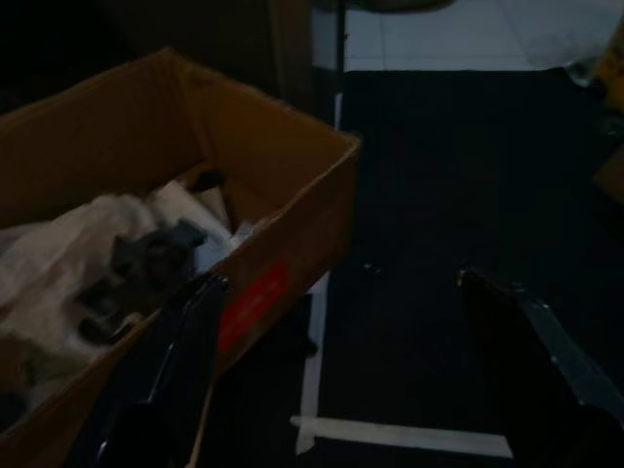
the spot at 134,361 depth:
7.3 centimetres
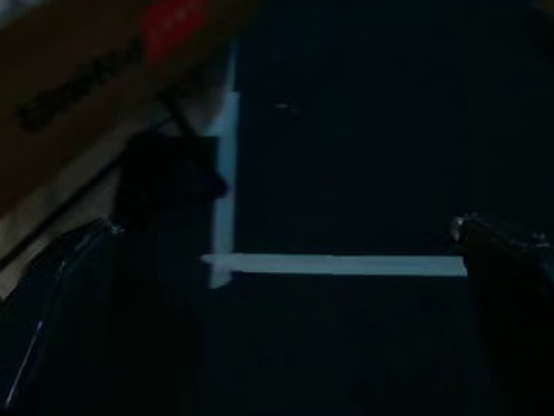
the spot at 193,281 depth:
91.8 centimetres
